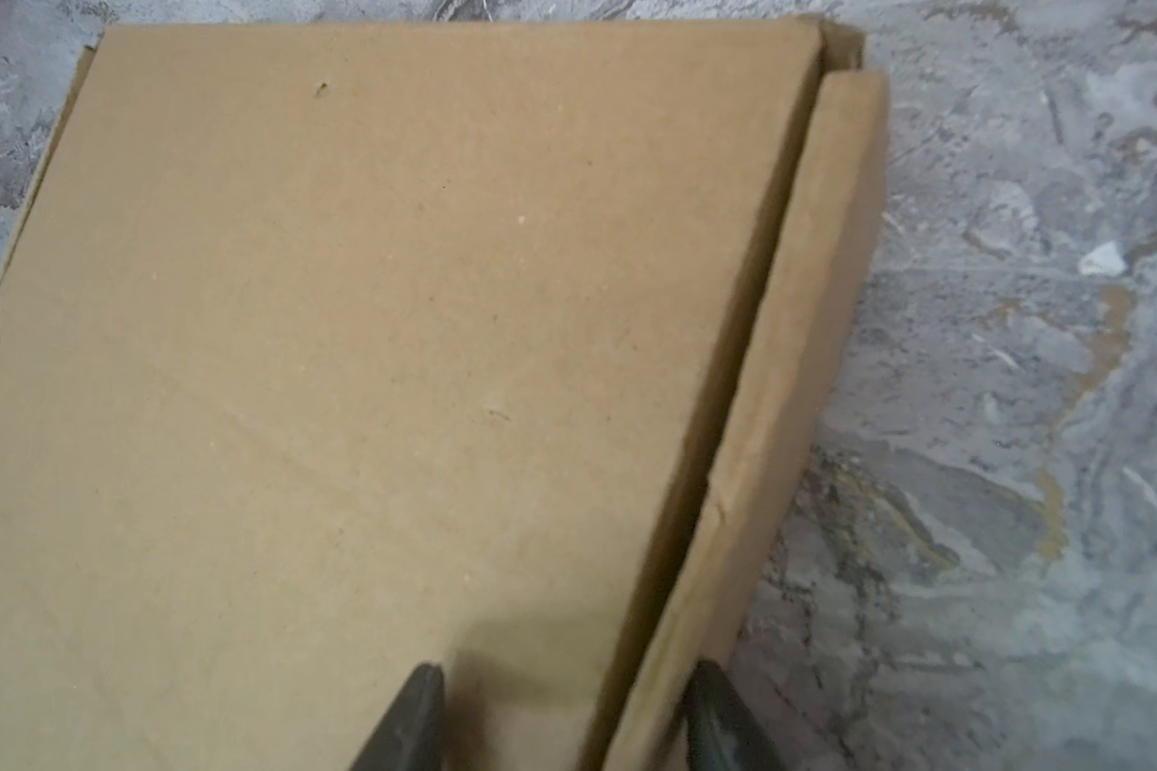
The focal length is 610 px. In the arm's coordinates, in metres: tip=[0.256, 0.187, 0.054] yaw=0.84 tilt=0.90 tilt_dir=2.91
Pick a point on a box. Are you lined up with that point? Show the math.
Box: pixel (421, 312)
Going straight down, the gripper lands at: (556, 695)
Error right in the image ~ -0.025 m
Error up in the image ~ 0.061 m
Image right, in the arm's axes = (cos(yaw), sin(yaw)) = (cos(0.84), sin(0.84)) = (0.667, 0.745)
Image up, in the arm's axes = (-sin(yaw), cos(yaw)) = (-0.745, 0.667)
Move = error right * image right + error up * image up = -0.025 * (0.667, 0.745) + 0.061 * (-0.745, 0.667) = (-0.062, 0.022) m
Target = tip + move = (0.256, 0.187) + (-0.062, 0.022) = (0.194, 0.209) m
Length of the move = sqrt((-0.062)**2 + 0.022**2) = 0.066 m
Lined up (within 0.02 m)? 0.066 >= 0.02, so no
